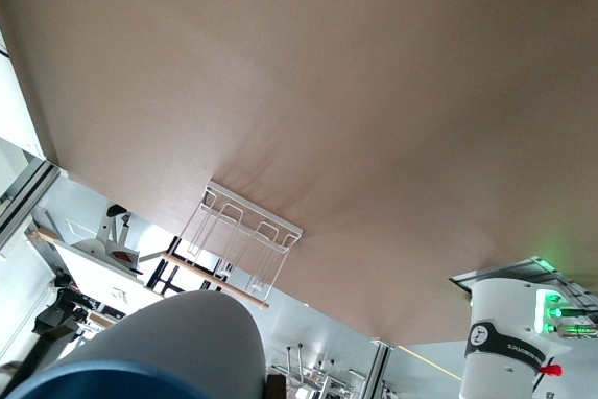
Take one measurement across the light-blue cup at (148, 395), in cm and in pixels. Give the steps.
True size ≈ 7.8 cm
Endpoints: (8, 396), (262, 395)
Size in the image = sqrt((262 - 8)^2 + (396 - 395)^2) = 254 px
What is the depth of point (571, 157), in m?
0.47
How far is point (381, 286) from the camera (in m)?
0.99
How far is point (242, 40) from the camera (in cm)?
50.7
